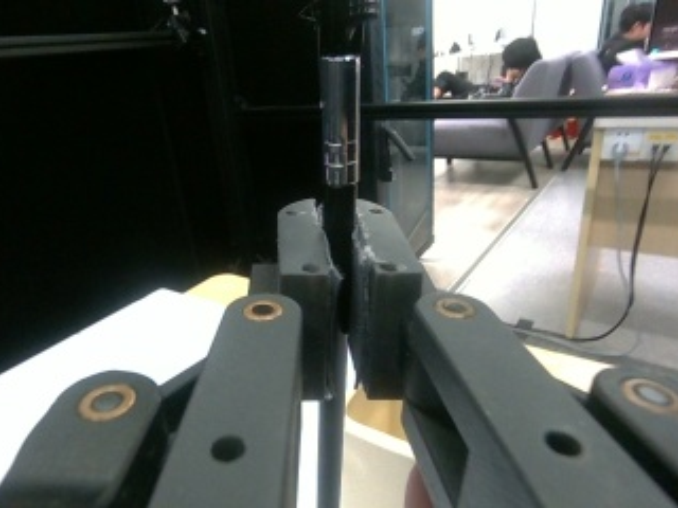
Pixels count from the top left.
> Depth of point (x=441, y=212) from the viewer (meters)?
2.85 m
> Compute the depth of point (x=475, y=174) in camera coordinates. Use meters.
3.57 m
> Report the depth value at point (x=657, y=157). Use meters.
1.27 m
> Tell which is farther away: point (x=94, y=212) or point (x=558, y=140).
Point (x=558, y=140)
> Which sits closer to the camera, point (x=579, y=464) or point (x=571, y=176), in this frame?
Point (x=579, y=464)
